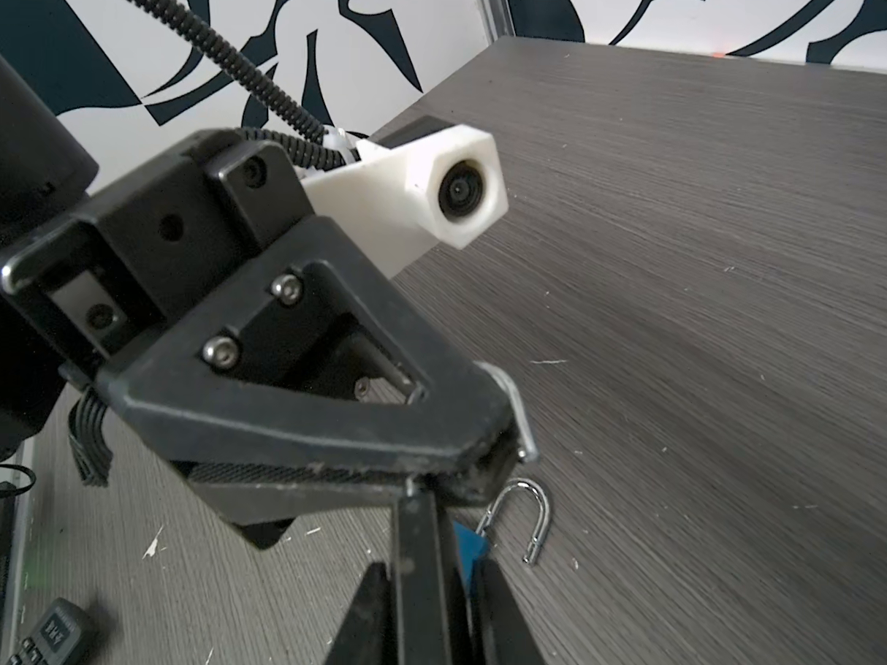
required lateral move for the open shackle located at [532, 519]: Right.
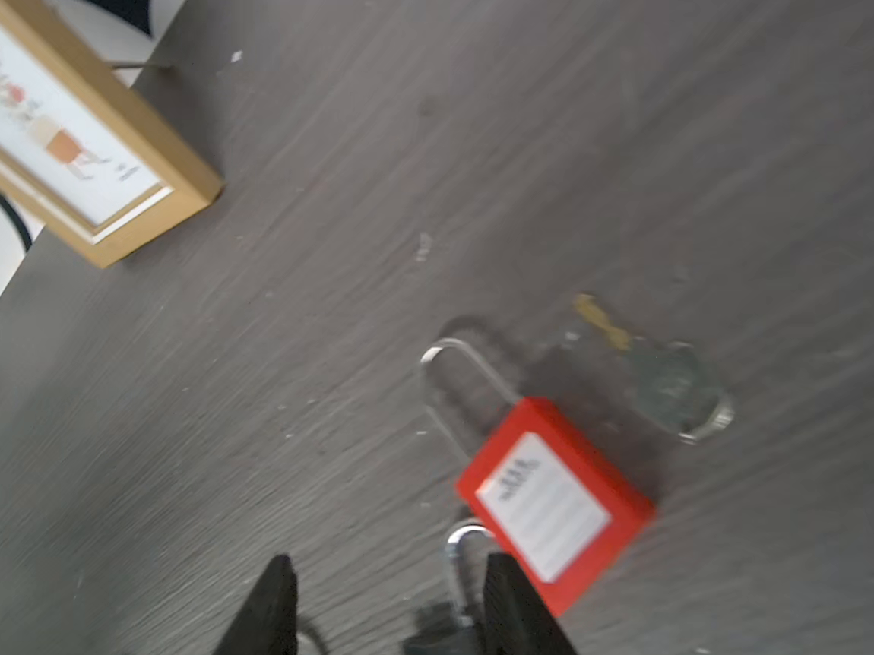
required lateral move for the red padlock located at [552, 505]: Right.
